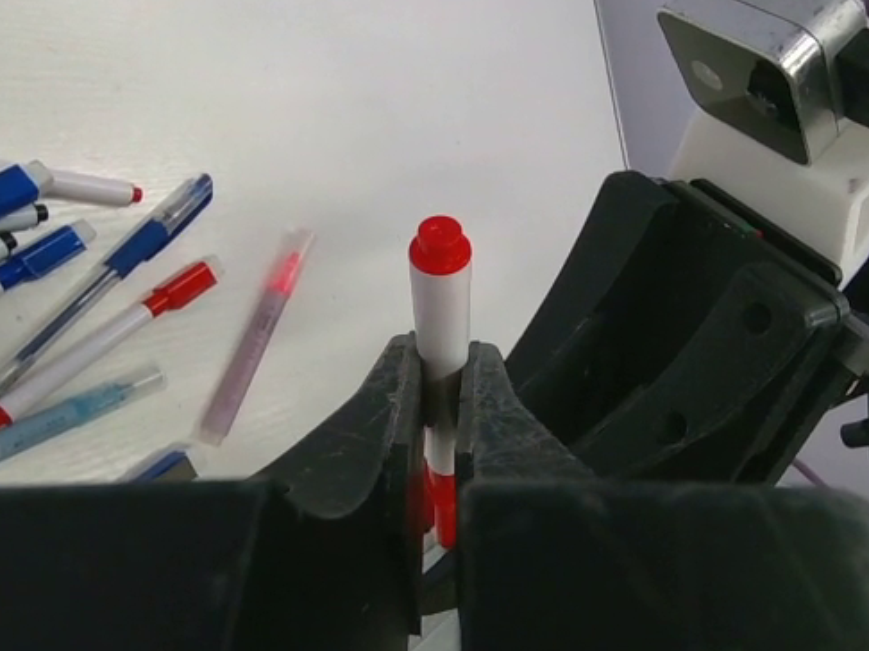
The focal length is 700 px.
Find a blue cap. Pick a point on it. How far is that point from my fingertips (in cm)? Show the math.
Where the fingertips would meet: at (447, 352), depth: about 14.9 cm
Blue cap: at (59, 247), depth: about 26.7 cm
Forward = object depth - fingertip depth = 26.7 - 14.9 = 11.8 cm
Right of the fingertips: about -15.4 cm
Down from the fingertips: about -2.7 cm
Straight-line distance = sqrt(forward^2 + right^2 + down^2) = sqrt(11.8^2 + (-15.4)^2 + (-2.7)^2) = 19.6 cm
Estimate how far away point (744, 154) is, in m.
0.181
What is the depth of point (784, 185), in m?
0.174
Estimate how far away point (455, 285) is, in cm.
11.4
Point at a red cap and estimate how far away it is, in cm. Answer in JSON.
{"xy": [440, 249], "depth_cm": 11.1}
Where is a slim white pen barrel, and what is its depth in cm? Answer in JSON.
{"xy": [95, 346], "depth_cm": 27.9}
